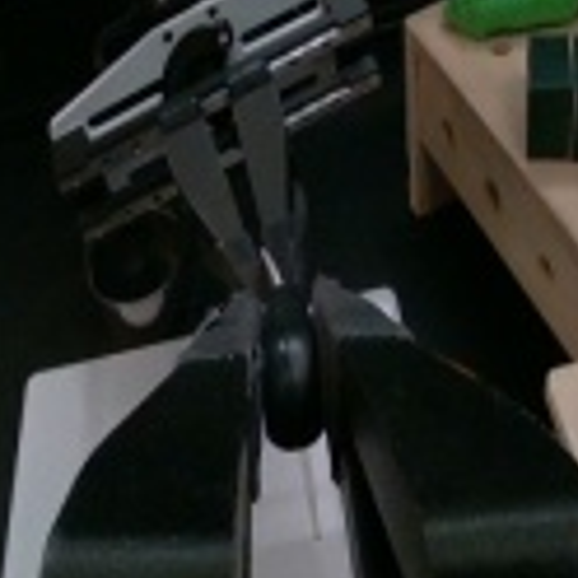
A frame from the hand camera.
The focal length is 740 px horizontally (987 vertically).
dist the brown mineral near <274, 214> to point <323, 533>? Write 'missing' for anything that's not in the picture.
missing
